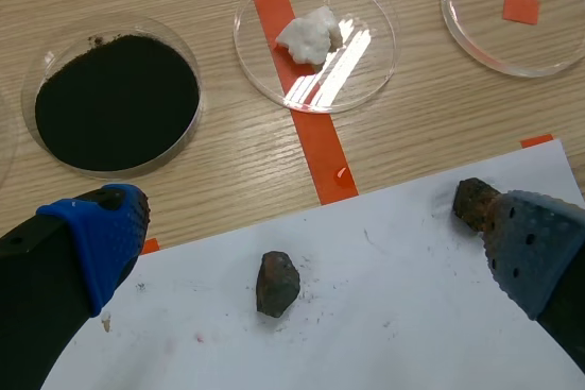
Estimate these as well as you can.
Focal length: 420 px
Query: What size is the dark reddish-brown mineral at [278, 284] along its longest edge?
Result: 2.9 cm
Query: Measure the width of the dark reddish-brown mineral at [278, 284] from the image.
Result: 1.9 cm
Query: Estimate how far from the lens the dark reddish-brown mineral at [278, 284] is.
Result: 18.0 cm
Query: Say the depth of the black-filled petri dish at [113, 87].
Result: 21.8 cm
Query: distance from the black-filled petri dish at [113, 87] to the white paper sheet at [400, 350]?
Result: 19.4 cm
